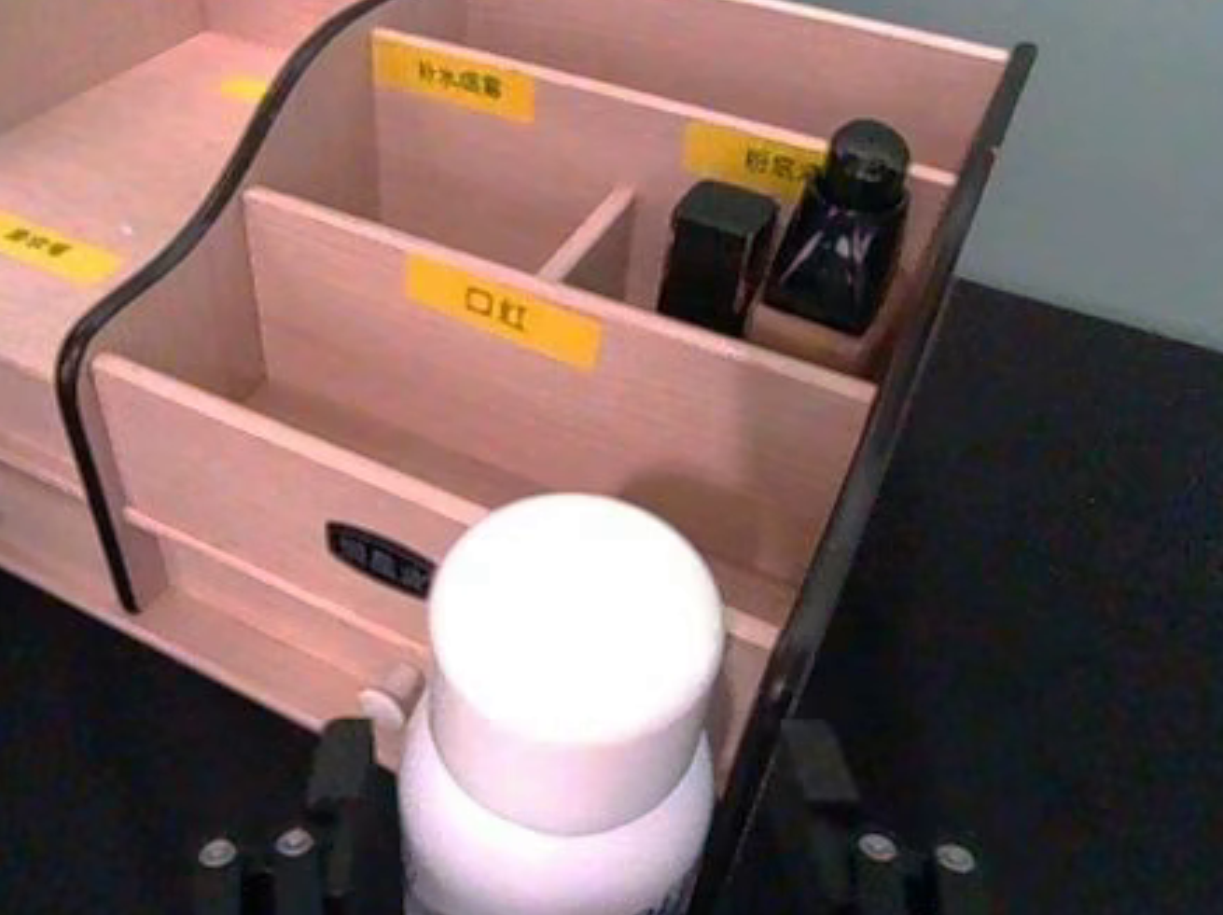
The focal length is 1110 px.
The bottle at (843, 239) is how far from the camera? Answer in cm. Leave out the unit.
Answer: 22.9
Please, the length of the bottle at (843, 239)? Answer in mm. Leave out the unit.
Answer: 43
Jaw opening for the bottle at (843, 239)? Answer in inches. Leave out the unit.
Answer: 0.9
